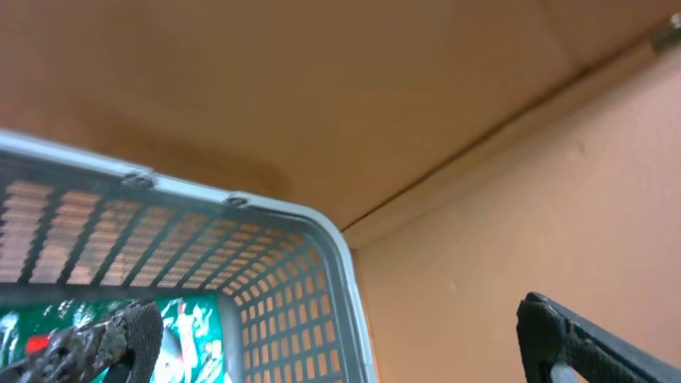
the grey basket near (330,239) camera range (mm)	484
camera-to-green packet near (186,330) distance (mm)	521
deeper of the point at (581,105) and the point at (13,262)	point at (581,105)
the point at (376,162) z distance from camera (mm)	655
